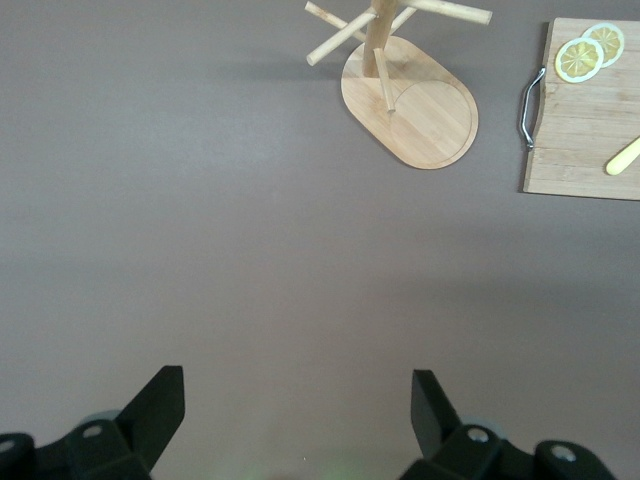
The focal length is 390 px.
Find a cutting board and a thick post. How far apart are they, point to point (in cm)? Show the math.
Cutting board: at (587, 120), depth ≈ 54.4 cm
Thick post: at (378, 29), depth ≈ 38.6 cm
Offset in the image plane ≈ 32.2 cm
Depth offset = 54.4 - 38.6 = 15.8 cm
Distance = √(offset in the image plane² + depth offset²) = √(32.2² + 15.8²) = 35.9 cm
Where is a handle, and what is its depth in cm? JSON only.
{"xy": [543, 70], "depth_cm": 53.9}
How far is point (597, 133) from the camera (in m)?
0.546
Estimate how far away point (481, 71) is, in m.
0.554
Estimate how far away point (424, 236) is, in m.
0.600
